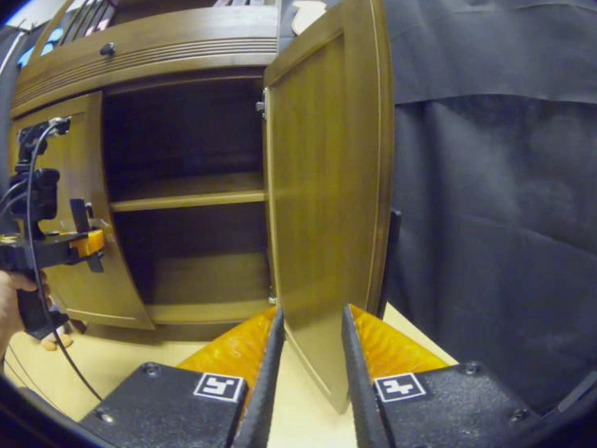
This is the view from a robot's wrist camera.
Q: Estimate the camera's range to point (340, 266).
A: 198 millimetres
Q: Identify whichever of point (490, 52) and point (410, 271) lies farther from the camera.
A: point (410, 271)
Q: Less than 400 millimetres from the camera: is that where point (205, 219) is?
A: nope
